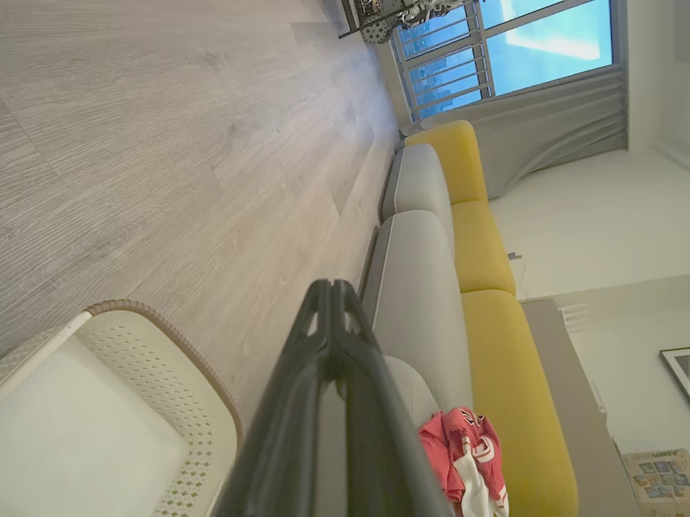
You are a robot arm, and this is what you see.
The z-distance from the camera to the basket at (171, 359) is 44.2 cm.
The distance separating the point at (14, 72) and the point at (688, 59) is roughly 422.4 cm.
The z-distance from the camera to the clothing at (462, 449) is 61.2 cm.
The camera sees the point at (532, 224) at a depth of 300.6 cm.
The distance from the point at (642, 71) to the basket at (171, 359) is 427.5 cm.
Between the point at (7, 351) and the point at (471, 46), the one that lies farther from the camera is the point at (471, 46).
